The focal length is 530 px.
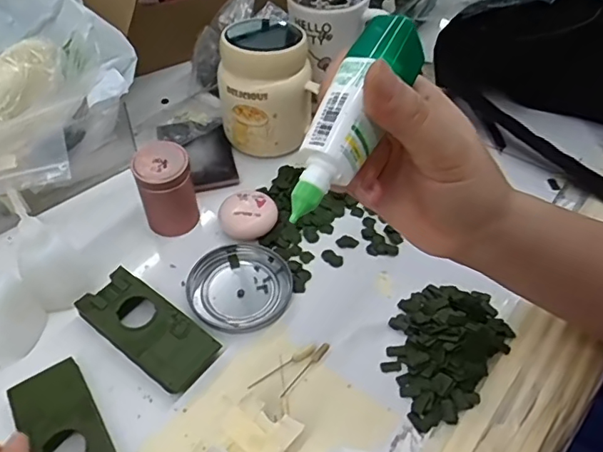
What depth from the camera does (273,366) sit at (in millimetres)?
368

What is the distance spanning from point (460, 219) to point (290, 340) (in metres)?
0.170

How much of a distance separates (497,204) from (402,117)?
77 mm

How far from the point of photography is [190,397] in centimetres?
35.1

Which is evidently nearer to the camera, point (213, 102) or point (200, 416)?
point (200, 416)

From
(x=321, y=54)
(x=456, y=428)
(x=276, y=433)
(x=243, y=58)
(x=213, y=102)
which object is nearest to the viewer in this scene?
(x=276, y=433)

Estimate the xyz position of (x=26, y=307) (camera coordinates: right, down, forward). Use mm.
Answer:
(-197, 59, 371)

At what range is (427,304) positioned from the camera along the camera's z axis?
1.305ft

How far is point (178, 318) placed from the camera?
1.227 ft

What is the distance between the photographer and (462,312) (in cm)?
38.7

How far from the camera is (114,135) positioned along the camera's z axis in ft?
1.566

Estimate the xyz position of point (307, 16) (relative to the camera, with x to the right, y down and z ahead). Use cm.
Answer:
(0.6, -18.9, 48.2)

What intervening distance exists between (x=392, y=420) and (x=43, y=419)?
0.721 ft

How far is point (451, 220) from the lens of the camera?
262 millimetres

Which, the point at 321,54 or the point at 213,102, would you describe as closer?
the point at 321,54

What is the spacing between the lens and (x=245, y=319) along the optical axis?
393 millimetres

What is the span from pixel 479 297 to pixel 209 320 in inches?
7.95

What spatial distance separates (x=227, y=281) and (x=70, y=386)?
134mm

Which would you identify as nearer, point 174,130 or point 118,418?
point 118,418

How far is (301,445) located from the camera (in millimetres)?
332

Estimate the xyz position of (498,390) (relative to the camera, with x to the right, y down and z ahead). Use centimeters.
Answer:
(12.9, 10.8, 35.2)

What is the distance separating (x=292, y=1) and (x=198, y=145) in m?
0.160

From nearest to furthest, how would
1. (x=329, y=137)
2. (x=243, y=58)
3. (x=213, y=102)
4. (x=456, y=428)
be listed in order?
(x=329, y=137) < (x=456, y=428) < (x=243, y=58) < (x=213, y=102)
